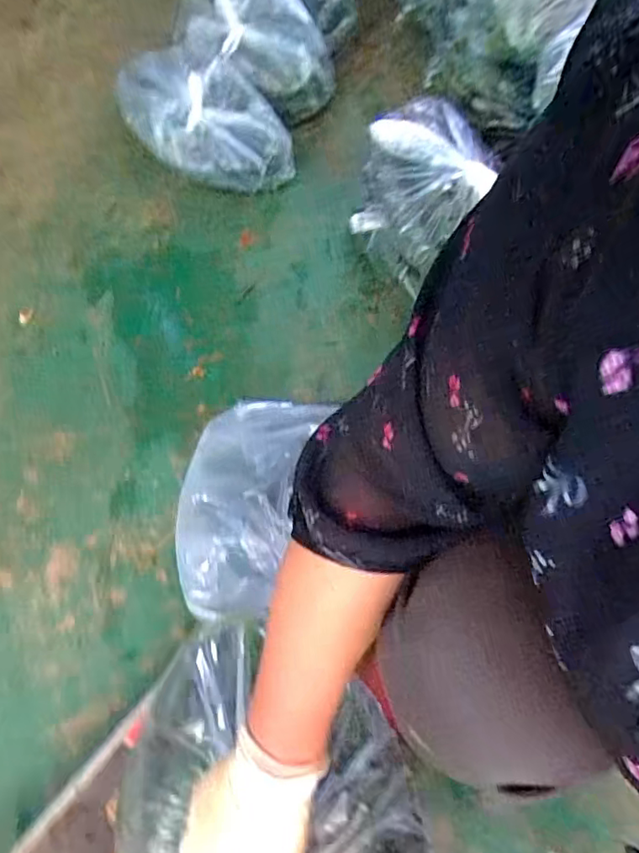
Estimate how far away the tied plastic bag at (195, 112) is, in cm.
93.7
